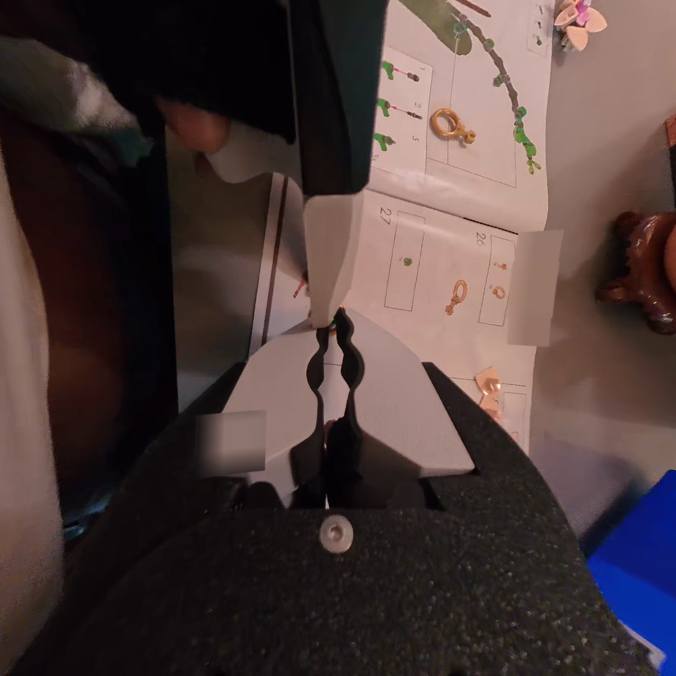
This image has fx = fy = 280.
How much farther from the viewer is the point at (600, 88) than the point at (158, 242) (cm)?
Estimated 8.6 centimetres.
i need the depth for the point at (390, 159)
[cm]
That's 16.5 centimetres.
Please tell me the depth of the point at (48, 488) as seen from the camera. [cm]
The camera is 7.7 centimetres from the point at (48, 488).
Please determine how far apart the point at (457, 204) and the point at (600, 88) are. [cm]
~17.5 centimetres
